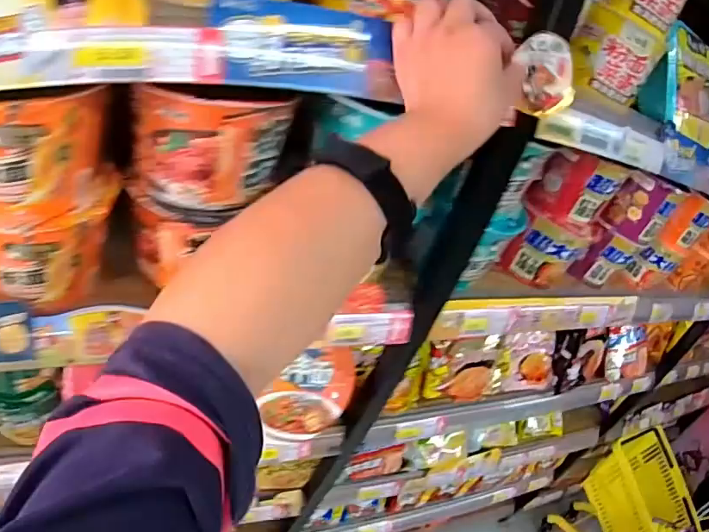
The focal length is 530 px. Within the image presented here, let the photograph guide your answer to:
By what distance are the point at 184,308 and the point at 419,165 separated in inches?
6.09

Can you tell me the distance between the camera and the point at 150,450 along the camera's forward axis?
17.3 centimetres

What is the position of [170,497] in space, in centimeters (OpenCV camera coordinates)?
(-6.4, 8.2, 16.8)

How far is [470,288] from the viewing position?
2.157 feet

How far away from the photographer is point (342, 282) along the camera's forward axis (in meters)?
0.28

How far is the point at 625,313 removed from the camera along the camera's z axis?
0.82 metres

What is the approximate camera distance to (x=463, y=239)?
1.732 ft

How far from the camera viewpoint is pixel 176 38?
0.986ft

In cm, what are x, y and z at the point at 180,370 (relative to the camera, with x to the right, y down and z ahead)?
(-6.9, 4.2, 20.1)

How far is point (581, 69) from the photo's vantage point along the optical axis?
54.3 cm

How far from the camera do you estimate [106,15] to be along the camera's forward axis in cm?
27.8

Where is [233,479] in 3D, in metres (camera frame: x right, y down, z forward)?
(-0.050, 0.092, 0.212)

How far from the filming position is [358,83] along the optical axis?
36.8 centimetres
